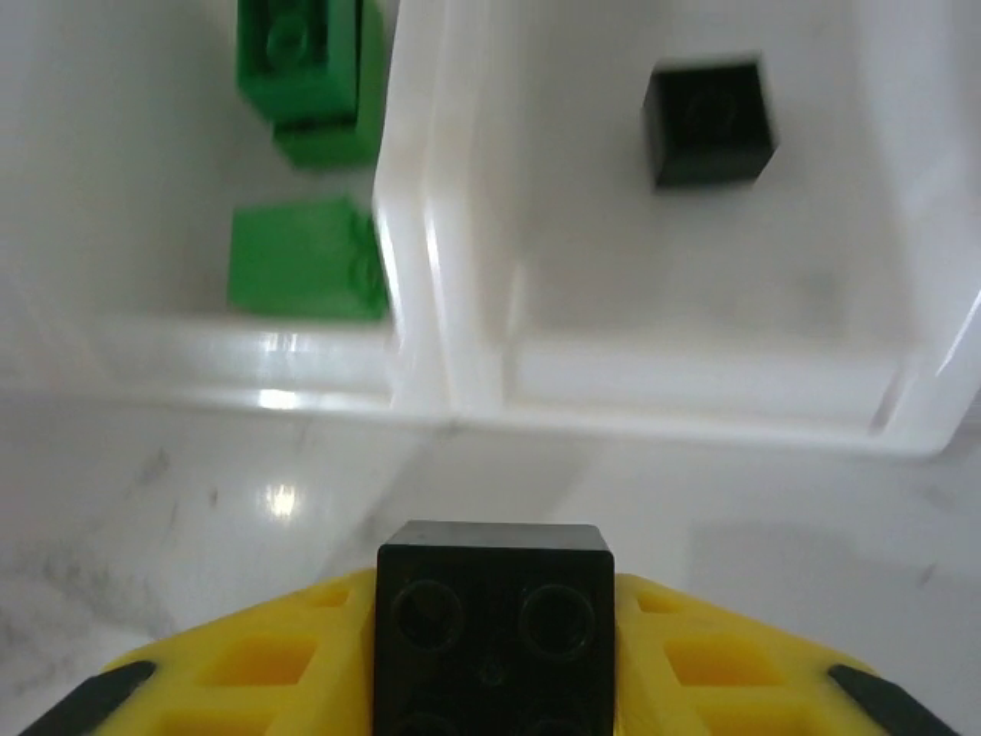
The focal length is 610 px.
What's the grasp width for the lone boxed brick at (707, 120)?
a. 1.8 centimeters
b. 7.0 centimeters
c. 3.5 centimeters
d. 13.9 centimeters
c
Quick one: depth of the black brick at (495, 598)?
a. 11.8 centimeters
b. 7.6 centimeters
b
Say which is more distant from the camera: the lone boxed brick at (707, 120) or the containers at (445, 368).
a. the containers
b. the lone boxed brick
b
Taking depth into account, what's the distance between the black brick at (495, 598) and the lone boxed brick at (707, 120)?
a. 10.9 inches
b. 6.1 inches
b
